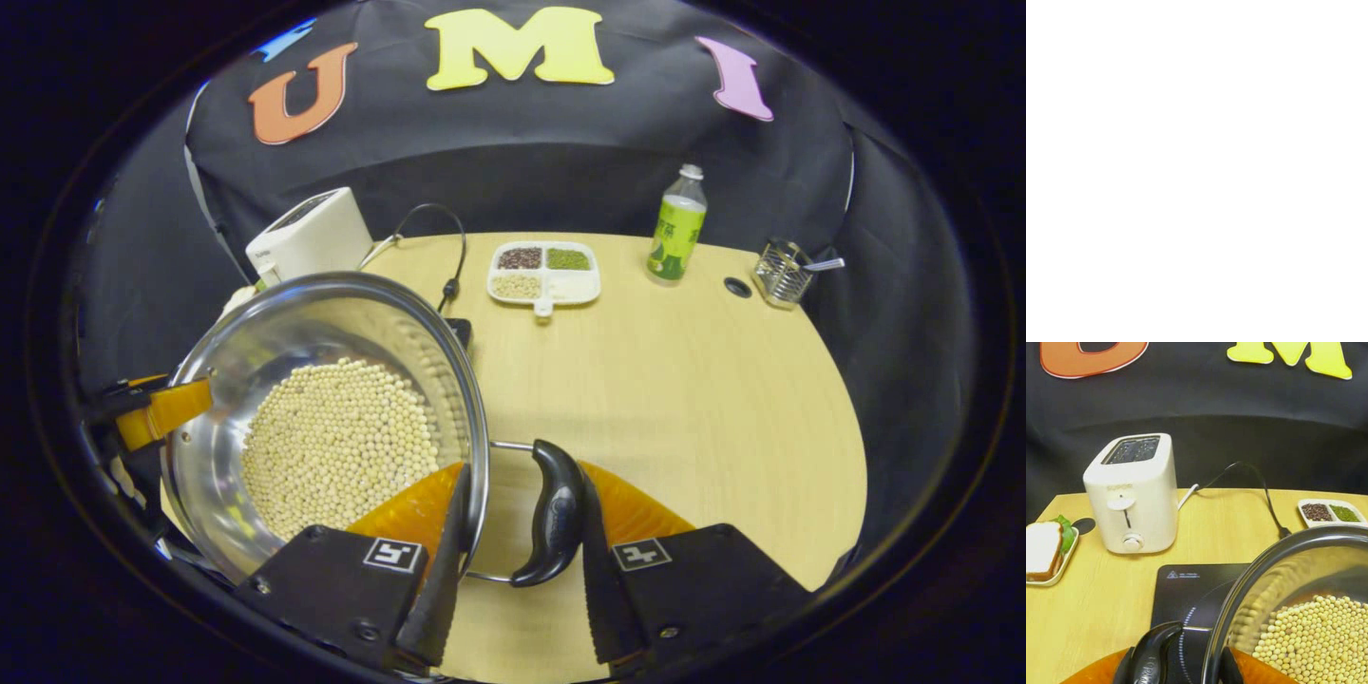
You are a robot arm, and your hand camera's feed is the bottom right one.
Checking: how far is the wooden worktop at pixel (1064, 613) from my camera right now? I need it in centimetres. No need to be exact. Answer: Maybe 27cm.
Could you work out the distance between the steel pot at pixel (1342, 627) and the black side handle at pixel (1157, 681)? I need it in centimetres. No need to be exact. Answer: Estimated: 17cm.
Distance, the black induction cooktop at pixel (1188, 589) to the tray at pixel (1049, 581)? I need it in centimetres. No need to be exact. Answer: About 21cm, straight-line.
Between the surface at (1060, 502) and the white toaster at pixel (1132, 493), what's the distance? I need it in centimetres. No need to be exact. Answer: Looks like 32cm.
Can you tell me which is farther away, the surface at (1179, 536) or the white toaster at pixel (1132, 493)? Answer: That would be the surface at (1179, 536).
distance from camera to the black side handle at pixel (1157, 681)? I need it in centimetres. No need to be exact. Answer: It's roughly 10cm from the lens.
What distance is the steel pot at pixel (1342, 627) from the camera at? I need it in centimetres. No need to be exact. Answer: Estimated at 17cm.
